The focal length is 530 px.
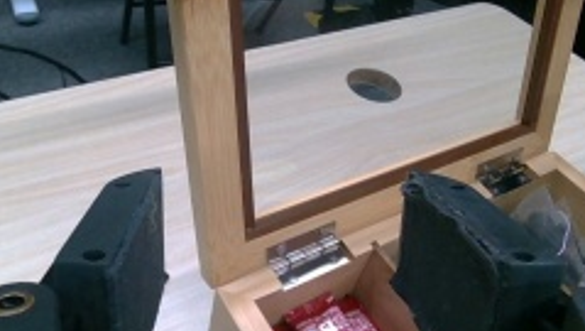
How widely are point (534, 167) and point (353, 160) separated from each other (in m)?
0.130

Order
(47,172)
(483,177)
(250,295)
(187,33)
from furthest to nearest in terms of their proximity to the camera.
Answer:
1. (47,172)
2. (483,177)
3. (250,295)
4. (187,33)

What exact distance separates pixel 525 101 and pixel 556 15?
0.048m

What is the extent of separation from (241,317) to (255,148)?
6.9 centimetres

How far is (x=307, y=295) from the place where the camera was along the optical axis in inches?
9.71

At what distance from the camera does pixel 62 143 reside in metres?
0.364

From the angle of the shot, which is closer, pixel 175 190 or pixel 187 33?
pixel 187 33

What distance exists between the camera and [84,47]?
149.6cm

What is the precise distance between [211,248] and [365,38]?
0.365 feet

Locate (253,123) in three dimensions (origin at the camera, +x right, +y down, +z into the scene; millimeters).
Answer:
(-16, -16, 213)

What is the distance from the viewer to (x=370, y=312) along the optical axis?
0.875ft

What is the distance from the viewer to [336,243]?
251 mm

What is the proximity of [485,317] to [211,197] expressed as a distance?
0.465 feet

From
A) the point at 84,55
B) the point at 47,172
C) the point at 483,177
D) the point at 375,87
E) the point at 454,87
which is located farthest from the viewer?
the point at 84,55

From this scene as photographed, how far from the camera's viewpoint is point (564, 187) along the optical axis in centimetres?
32.2

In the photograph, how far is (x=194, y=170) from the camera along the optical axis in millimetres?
203

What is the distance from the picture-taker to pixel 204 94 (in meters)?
0.189

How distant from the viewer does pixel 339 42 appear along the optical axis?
0.740ft

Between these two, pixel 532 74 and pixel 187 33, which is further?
pixel 532 74

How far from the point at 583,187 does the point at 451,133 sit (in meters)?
0.089

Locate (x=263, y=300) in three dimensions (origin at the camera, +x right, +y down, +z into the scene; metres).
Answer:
(-0.013, 0.058, 0.225)

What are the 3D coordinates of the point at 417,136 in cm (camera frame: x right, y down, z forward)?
(6.2, -1.5, 27.7)
